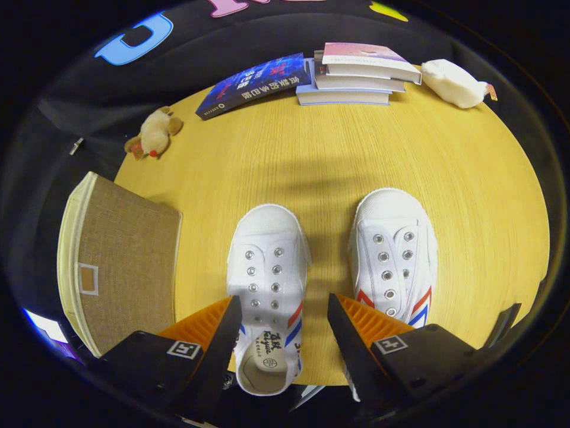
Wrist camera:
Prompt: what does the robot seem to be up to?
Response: handling or arranging a pair of shoes

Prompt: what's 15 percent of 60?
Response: 15 percent of 60 is 9.

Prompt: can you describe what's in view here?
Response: a pair of white lace-less canvas shoes with red and blue stripes sits on a light wood table, with a two-jawed gripper reaching in from the bottom. around them are some books, a brown woven-looking box and a couple of small plush-looking things. the background is mostly dark cloth with some colorful letters on it.

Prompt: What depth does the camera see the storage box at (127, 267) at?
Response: 17.7 centimetres

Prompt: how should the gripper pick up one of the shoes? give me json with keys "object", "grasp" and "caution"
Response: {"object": "white canvas shoe", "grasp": "pinch the sides near the heel opening, or one wall of the opening", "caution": "grip gently so the soft fabric doesn't get crushed"}

